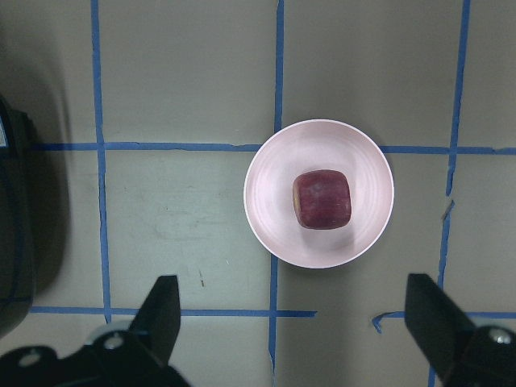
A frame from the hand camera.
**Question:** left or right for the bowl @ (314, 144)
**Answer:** right

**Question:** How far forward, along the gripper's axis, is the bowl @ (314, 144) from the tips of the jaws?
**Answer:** 35.6 cm

